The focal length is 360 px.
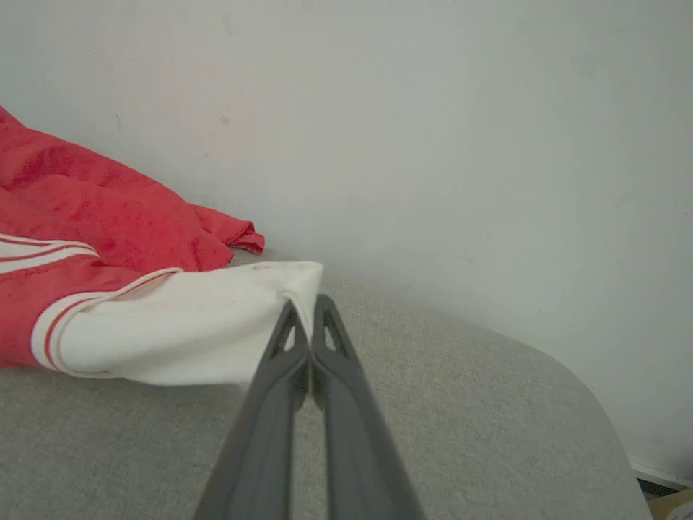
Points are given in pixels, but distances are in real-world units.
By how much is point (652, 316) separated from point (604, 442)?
0.792 feet

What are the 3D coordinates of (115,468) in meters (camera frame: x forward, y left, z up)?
(0.151, 0.105, -0.096)

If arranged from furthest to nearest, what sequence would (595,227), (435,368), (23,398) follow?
1. (595,227)
2. (435,368)
3. (23,398)

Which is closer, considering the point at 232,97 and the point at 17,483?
the point at 17,483

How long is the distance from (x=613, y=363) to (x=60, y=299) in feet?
2.12

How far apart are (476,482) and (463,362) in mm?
93

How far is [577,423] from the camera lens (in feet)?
1.01

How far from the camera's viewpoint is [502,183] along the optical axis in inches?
15.12

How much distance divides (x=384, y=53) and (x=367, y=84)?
1.20 inches

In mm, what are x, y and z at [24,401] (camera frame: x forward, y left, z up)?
(152, 153, -68)

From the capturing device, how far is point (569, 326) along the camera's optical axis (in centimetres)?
49.8

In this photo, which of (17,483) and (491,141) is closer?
(17,483)

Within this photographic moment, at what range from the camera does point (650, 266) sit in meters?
0.42

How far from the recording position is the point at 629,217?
0.39 meters

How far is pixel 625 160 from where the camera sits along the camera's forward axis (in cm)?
35.3

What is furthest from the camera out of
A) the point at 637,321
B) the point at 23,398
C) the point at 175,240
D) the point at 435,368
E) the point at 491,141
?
the point at 637,321

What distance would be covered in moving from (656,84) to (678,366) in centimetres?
40.7

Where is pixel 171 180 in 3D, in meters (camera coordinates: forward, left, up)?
(0.436, 0.224, 0.102)

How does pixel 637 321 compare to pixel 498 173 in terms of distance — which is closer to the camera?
pixel 498 173

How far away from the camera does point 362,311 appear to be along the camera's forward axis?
0.29 metres

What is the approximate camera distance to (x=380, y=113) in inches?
13.91

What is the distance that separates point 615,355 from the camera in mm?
520

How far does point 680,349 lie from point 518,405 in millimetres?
367
